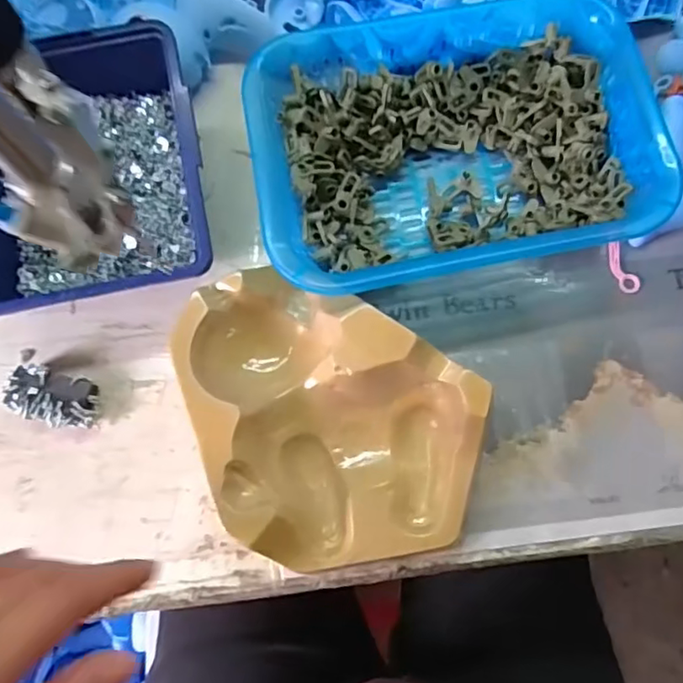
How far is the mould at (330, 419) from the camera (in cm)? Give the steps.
Edges: (180, 389), (491, 389)
Real size ≈ 18.3 cm
Size in pixels = 491 − 180 = 311 px
Focal length ≈ 580 px
Depth = focal length × real size ÷ size in pixels = 580 × 18.3 ÷ 311 = 34.1 cm
